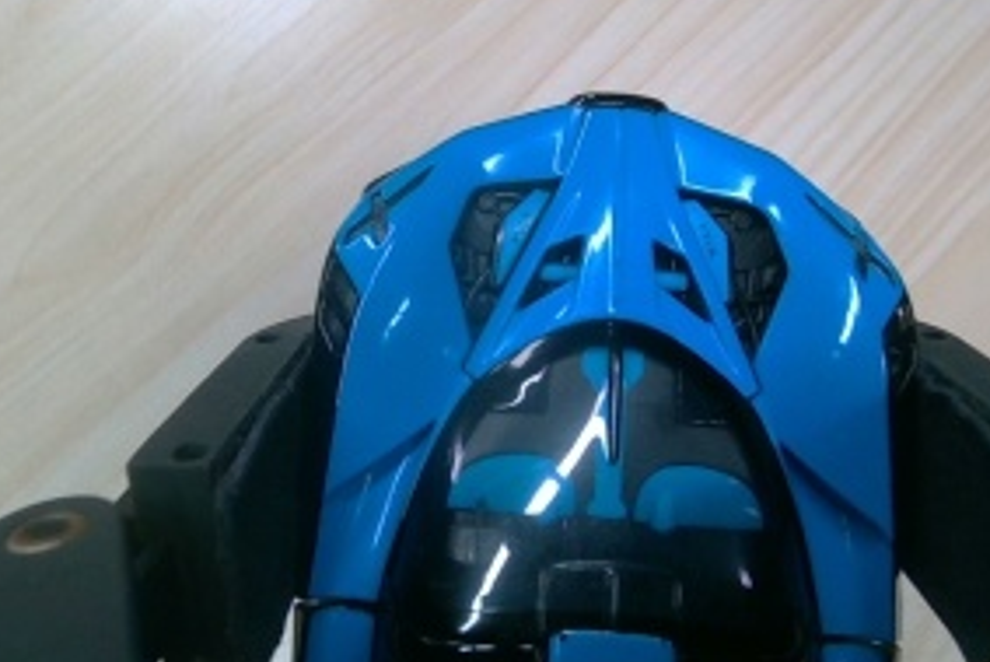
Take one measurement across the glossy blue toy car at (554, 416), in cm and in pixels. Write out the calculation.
True size ≈ 5.7 cm
Opposite edges: (336, 405), (891, 435)
Apparent size = sqrt((891 - 336)^2 + (435 - 405)^2) = 556 px
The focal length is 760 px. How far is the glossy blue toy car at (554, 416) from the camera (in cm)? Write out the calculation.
Depth = focal length * true size / apparent size = 760 * 5.7 / 556 = 7.8 cm
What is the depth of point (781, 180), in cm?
8.5
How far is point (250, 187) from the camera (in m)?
0.188
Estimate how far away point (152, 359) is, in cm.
17.2
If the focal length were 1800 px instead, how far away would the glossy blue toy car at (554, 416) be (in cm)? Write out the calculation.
Depth = focal length * true size / apparent size = 1800 * 5.7 / 556 = 18.5 cm
